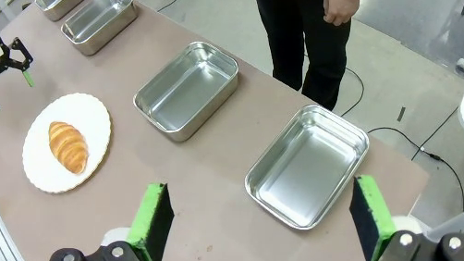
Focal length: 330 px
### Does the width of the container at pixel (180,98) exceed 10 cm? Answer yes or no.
Yes.

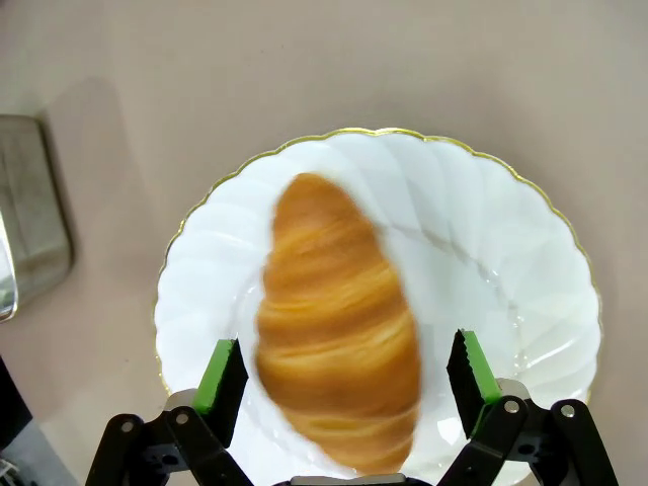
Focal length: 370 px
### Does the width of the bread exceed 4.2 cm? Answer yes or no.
Yes.

